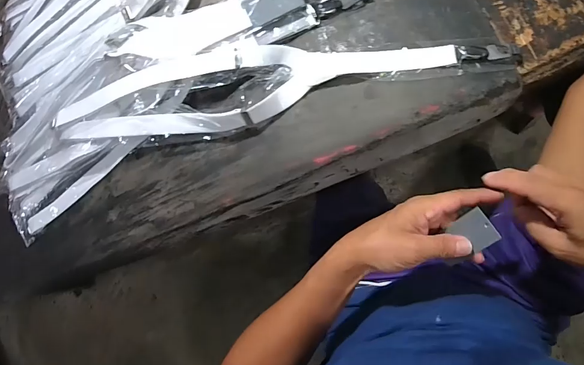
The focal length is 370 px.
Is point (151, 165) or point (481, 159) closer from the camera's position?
point (151, 165)

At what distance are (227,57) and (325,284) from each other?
292 millimetres

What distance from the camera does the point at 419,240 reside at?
32.4 cm

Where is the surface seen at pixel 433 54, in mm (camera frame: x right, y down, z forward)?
(166, -149, 394)

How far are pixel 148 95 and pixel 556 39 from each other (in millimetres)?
548

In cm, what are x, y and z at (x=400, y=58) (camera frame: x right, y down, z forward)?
(12.9, -14.6, 40.8)

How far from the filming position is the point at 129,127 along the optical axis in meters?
0.472

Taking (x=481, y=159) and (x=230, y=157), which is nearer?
(x=230, y=157)

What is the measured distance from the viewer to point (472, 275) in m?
0.413

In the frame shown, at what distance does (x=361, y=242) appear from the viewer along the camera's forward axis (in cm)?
34.5

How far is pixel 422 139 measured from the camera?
0.426 meters

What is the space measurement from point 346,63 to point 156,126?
0.853 ft

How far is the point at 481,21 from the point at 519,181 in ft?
0.816

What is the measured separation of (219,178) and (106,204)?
7.77 inches

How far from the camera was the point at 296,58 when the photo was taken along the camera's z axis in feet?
1.444

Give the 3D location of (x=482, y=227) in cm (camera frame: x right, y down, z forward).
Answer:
(17.5, 4.7, 31.1)

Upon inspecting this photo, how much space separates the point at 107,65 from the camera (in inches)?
18.66

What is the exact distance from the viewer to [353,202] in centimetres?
116.9

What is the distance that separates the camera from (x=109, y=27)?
519mm

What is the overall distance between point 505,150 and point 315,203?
65.2 cm
